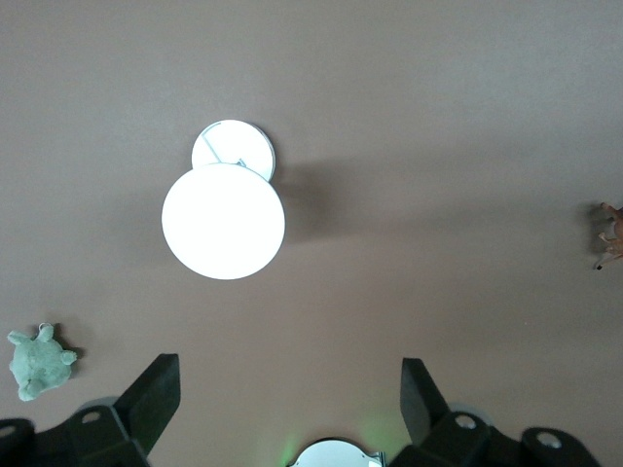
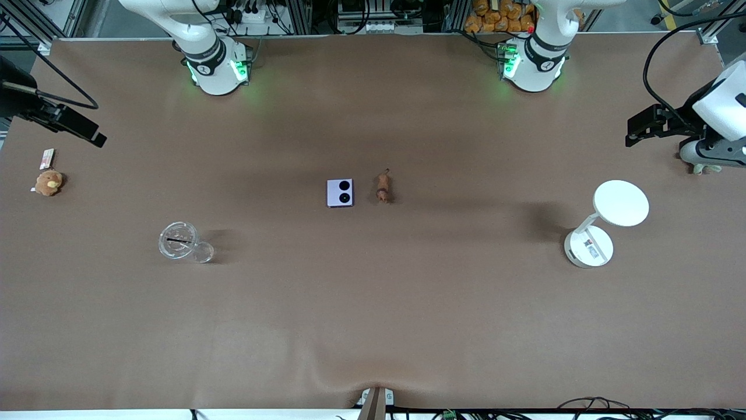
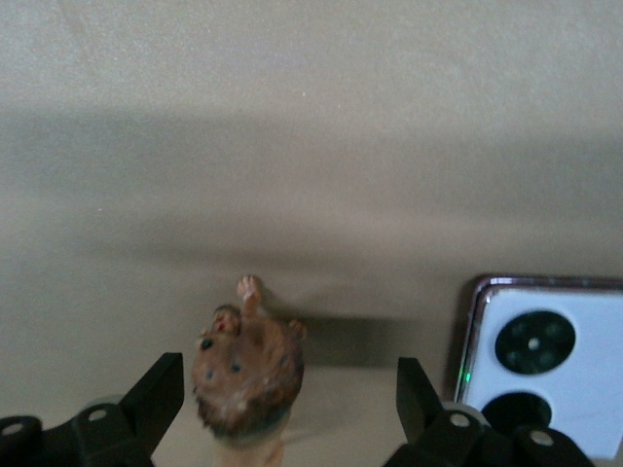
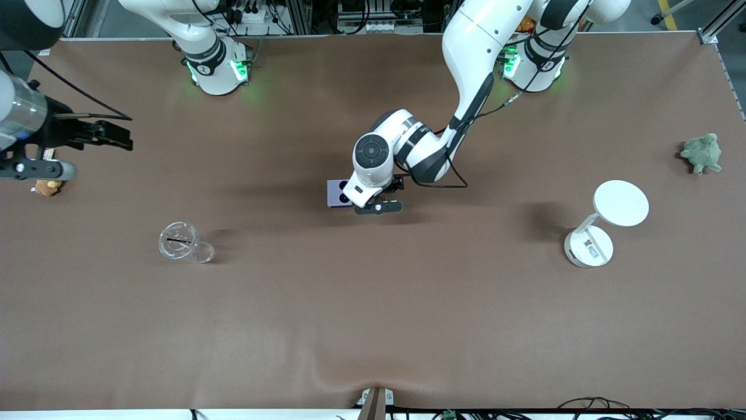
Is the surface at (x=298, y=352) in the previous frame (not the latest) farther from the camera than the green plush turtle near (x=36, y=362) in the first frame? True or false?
false
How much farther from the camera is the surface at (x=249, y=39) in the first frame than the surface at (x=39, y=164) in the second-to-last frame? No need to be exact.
15in
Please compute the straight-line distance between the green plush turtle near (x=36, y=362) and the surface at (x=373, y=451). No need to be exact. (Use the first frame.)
about 24in
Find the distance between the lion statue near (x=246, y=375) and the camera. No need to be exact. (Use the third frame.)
about 5in
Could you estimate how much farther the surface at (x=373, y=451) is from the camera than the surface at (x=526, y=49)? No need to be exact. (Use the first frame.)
about 7in
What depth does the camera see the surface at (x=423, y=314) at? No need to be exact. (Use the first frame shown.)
about 25in
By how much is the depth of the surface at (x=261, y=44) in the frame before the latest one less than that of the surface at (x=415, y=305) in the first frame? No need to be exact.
20in
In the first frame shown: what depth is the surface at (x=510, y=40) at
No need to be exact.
about 21in
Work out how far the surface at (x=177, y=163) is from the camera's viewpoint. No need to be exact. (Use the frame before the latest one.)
about 6in
